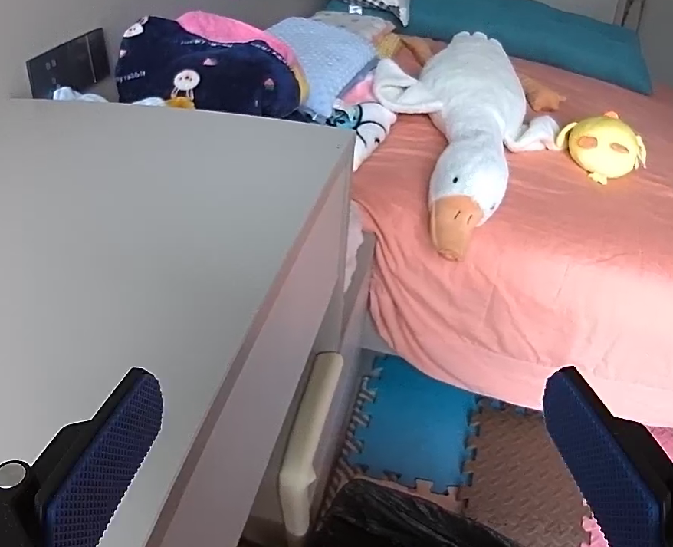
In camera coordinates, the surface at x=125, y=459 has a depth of 90 millimeters.
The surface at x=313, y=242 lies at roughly 344 millimeters from the camera.
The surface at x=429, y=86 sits 1033 millimeters from the camera.
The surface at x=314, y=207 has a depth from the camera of 338 millimeters.
